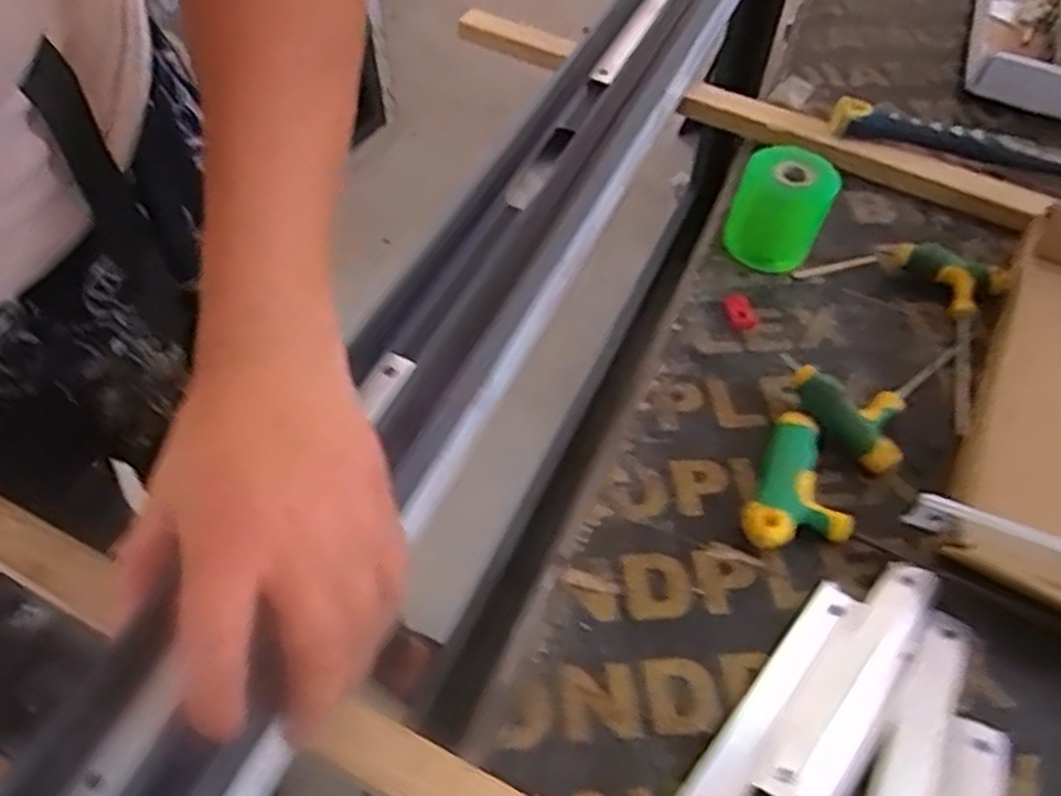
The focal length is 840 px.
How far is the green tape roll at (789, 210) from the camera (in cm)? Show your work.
Opposite edges: (808, 149), (748, 269)
True size across the view: about 8.4 cm
Size in pixels = sqrt((808 - 748)^2 + (269 - 149)^2) = 134 px
Distance from the camera = focal length * true size / size in pixels = 840 * 8.4 / 134 = 52.7 cm
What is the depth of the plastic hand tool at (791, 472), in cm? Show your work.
Opposite edges: (784, 411), (784, 546)
True size across the view: about 6.8 cm
Size in pixels = 546 - 411 = 135 px
Distance from the camera = focal length * true size / size in pixels = 840 * 6.8 / 135 = 42.3 cm
